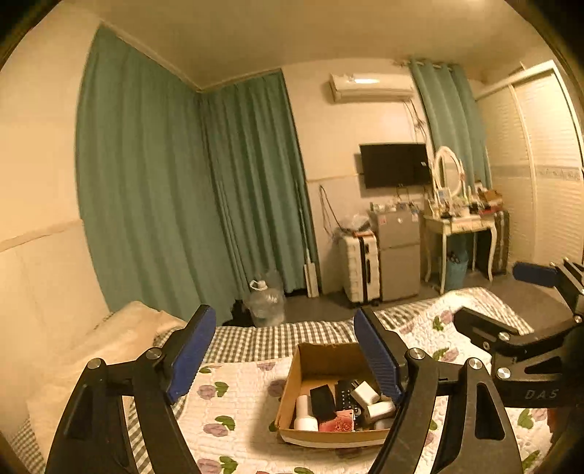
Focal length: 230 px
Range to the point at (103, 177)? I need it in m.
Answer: 0.83
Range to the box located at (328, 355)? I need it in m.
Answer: 0.41
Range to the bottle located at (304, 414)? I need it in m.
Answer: 0.33
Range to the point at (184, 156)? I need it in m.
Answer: 1.67
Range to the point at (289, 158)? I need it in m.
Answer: 2.13
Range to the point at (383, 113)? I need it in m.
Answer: 1.82
